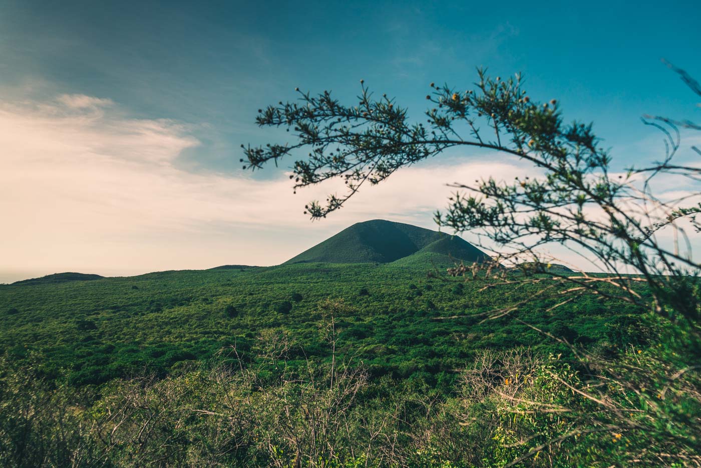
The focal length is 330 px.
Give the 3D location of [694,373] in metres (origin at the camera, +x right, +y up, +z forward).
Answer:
(4.48, -1.81, 4.25)

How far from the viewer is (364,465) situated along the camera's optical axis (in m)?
9.15

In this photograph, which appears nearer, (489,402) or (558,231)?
(558,231)

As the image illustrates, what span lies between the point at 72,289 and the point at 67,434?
8254 cm

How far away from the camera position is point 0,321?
149 feet

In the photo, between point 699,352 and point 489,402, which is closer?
point 699,352

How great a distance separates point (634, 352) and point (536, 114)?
8.82m

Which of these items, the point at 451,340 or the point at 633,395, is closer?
the point at 633,395

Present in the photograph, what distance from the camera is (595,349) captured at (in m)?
8.12

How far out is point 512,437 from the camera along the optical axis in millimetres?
8328

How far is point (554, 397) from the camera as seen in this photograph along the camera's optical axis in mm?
9133

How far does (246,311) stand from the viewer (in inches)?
1921

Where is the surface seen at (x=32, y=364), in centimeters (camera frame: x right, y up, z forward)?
(-812, -333, 834)

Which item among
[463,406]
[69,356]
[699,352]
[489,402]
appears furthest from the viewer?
[69,356]

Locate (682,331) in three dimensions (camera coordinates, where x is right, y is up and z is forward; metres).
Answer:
(2.68, -0.79, 2.63)

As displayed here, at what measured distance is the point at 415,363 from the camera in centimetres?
2744

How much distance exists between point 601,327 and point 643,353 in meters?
36.1

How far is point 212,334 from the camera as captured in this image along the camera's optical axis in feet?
126

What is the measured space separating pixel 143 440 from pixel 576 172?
35.4ft

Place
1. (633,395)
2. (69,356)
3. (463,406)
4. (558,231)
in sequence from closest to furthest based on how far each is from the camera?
(558,231) → (633,395) → (463,406) → (69,356)

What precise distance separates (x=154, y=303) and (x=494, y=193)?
63.3 meters

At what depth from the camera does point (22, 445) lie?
603 centimetres

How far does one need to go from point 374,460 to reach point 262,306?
145ft
